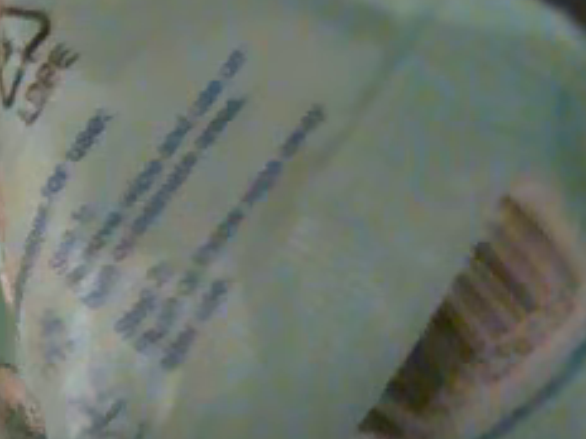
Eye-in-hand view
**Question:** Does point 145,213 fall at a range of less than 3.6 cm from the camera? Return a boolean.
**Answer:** false

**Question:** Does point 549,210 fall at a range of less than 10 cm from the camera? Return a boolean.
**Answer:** true

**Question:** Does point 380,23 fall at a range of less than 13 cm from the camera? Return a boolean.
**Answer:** true

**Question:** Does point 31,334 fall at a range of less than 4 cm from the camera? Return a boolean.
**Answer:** false

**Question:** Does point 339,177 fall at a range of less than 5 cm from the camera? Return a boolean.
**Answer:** false

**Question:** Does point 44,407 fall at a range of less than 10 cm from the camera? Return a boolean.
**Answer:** true

